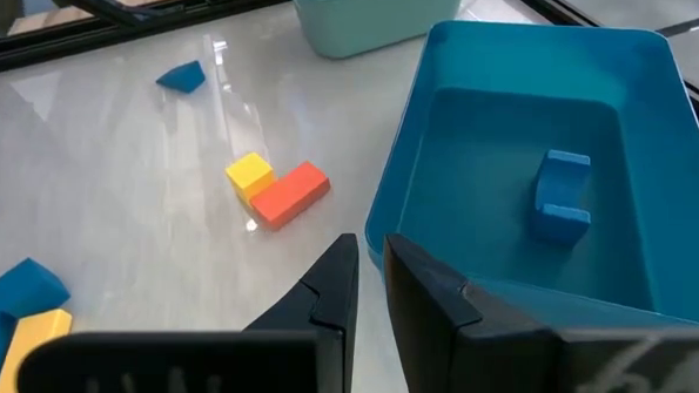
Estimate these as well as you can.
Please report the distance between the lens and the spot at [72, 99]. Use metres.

around 0.449 m

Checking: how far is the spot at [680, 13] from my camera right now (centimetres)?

around 193.0 cm

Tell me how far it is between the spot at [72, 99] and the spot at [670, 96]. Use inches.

around 23.3 in

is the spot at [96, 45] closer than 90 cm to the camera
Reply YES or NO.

YES

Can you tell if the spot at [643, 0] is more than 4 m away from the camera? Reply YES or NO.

NO

